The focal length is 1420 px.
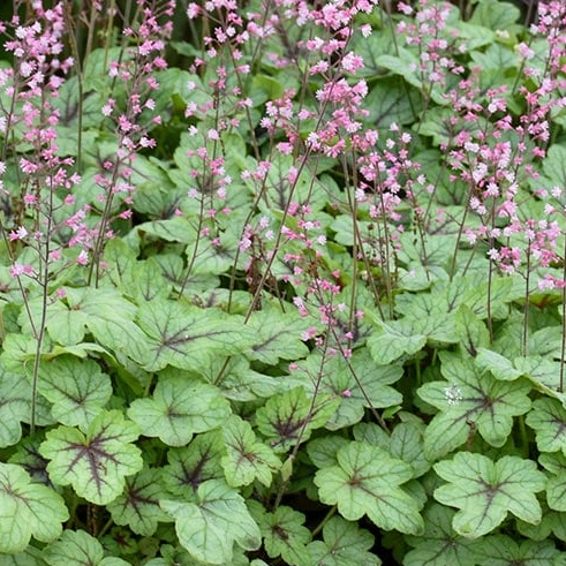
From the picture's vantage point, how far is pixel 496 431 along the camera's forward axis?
7.44 ft

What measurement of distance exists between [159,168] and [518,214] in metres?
0.79

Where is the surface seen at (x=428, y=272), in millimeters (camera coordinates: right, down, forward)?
(271, -20, 2661)

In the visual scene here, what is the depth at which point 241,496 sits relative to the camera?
229cm

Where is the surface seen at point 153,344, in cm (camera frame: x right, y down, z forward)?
(-21, 10, 232)

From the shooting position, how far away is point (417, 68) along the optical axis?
3.10 m

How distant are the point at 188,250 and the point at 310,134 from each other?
540mm

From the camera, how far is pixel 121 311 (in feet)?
7.51

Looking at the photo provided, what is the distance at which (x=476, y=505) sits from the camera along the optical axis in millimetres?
2221

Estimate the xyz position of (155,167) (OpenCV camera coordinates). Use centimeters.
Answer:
(-27, -24, 300)

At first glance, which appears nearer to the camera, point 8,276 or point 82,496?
point 82,496

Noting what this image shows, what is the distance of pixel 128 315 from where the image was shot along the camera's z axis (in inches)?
90.2

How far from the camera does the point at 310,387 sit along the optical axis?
2.40 m

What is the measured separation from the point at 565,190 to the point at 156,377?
1.02m

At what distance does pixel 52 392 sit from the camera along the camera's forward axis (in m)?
2.27

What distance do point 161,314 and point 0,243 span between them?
52cm

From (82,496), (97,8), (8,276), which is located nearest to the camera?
(82,496)

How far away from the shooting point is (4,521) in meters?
2.07

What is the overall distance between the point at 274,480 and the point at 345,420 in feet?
0.50

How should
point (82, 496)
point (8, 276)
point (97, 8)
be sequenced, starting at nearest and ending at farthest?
point (82, 496) → point (8, 276) → point (97, 8)

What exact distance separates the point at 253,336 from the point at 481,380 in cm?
38

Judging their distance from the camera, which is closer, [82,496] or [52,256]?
[82,496]

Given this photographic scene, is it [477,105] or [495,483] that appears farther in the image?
[477,105]
